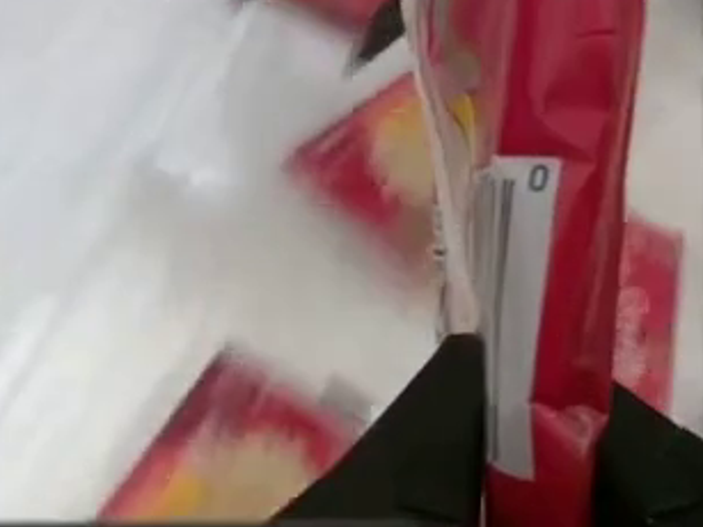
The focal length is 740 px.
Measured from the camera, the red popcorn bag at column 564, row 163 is 7 cm away.
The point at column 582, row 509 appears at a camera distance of 7 cm.
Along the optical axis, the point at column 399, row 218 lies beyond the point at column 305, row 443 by 6 cm.
